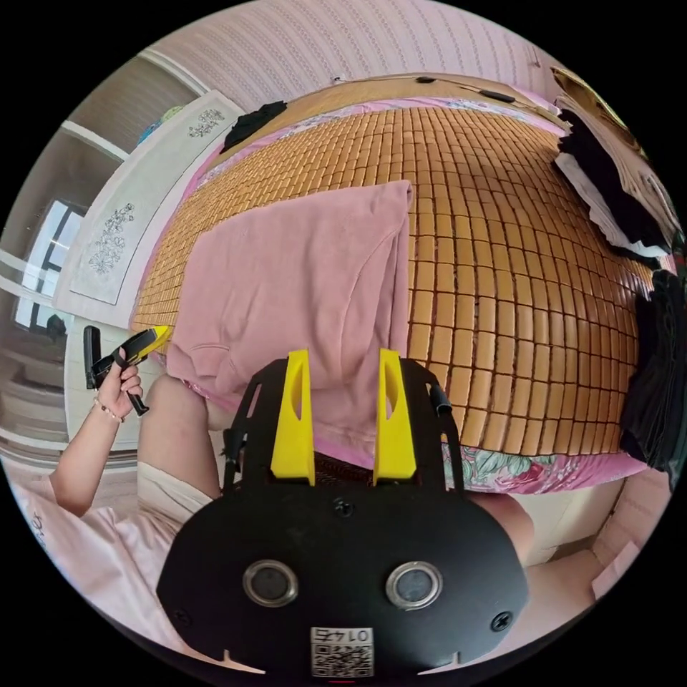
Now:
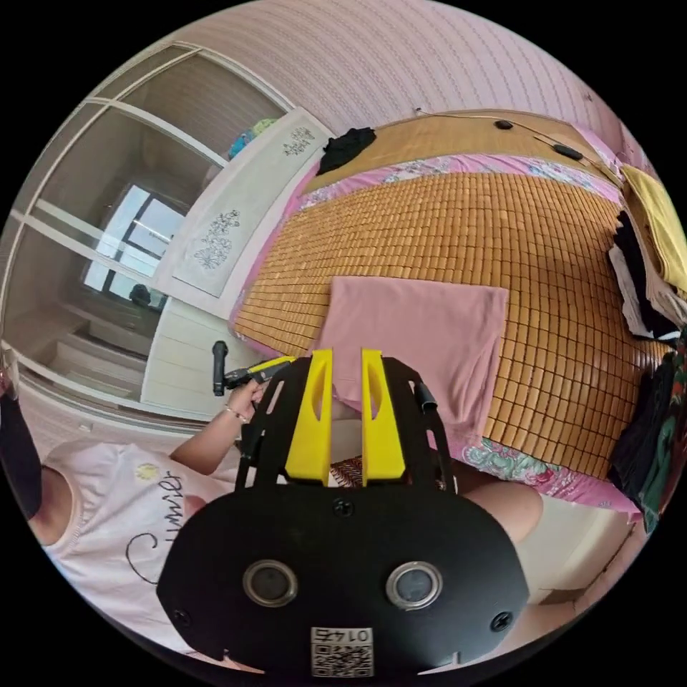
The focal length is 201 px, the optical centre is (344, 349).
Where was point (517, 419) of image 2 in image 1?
[464, 393]
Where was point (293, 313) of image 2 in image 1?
[167, 301]
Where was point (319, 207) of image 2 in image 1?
[211, 182]
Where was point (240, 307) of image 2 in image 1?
[135, 311]
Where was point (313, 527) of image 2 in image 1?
on the gripper
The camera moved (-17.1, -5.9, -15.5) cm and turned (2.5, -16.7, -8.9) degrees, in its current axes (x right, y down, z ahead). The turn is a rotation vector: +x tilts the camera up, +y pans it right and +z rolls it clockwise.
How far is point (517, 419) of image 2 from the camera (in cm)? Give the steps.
Match in image 1: (464, 393)
Lens distortion: too large to triangulate
Estimated depth ≈ 29.6 cm
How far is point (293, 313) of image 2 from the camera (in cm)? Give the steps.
Match in image 1: (167, 301)
Lens distortion: too large to triangulate
Estimated depth ≈ 80.5 cm
